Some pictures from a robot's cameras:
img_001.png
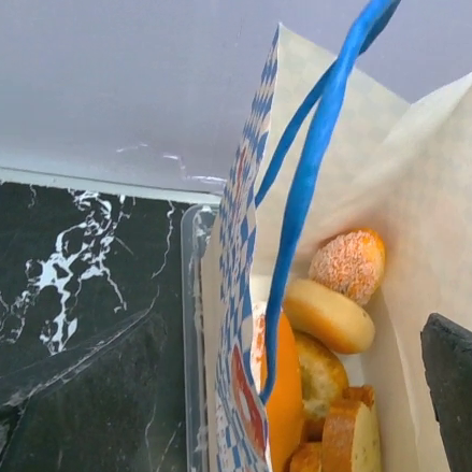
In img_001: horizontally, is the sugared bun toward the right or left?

right

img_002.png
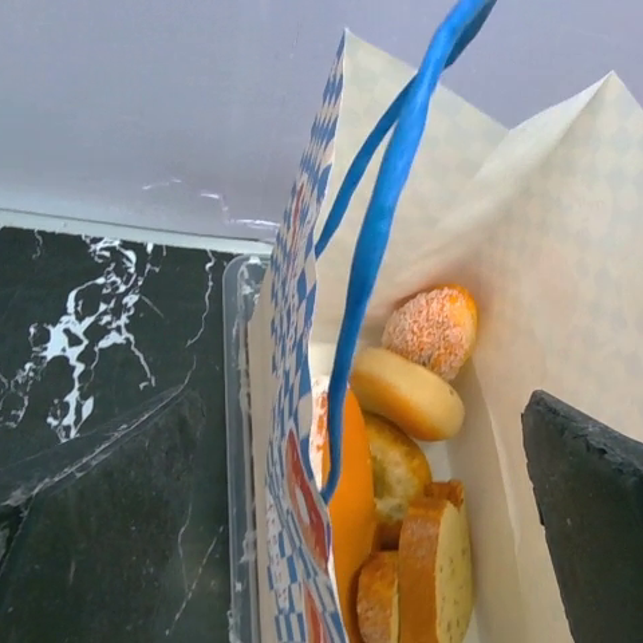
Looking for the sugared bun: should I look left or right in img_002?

right

